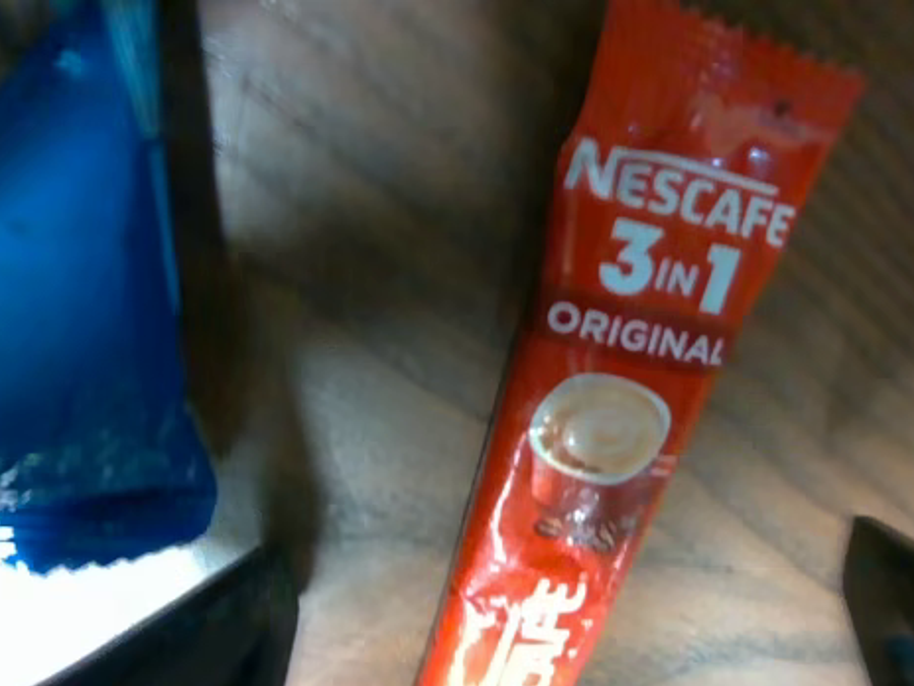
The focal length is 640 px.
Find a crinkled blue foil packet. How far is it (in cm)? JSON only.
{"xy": [69, 483], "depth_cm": 6.5}
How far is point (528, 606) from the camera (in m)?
0.10
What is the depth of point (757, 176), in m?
0.08
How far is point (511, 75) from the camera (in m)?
0.07
